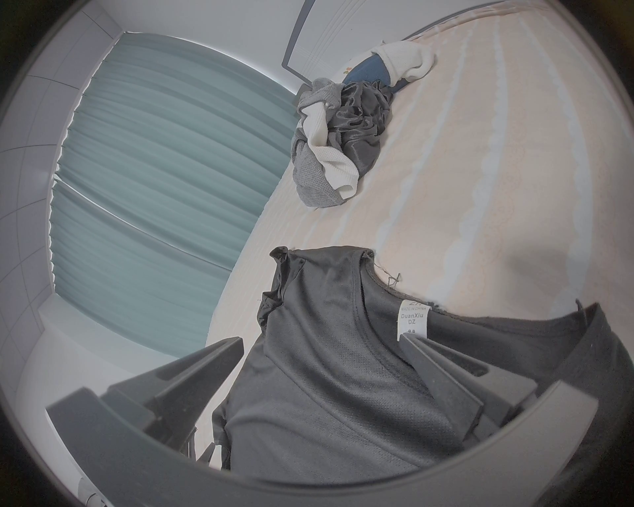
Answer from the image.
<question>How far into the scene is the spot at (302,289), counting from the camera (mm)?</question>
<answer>Approx. 229 mm.</answer>
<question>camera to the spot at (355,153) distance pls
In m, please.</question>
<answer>Approx. 0.222 m.</answer>
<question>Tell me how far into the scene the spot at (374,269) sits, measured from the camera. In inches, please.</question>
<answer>Approx. 6.2 in.</answer>
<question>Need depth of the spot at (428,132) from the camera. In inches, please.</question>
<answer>Approx. 6.2 in.</answer>
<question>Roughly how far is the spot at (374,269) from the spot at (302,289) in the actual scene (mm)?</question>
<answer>Approx. 108 mm.</answer>
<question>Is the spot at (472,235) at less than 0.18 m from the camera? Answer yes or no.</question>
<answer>Yes.</answer>
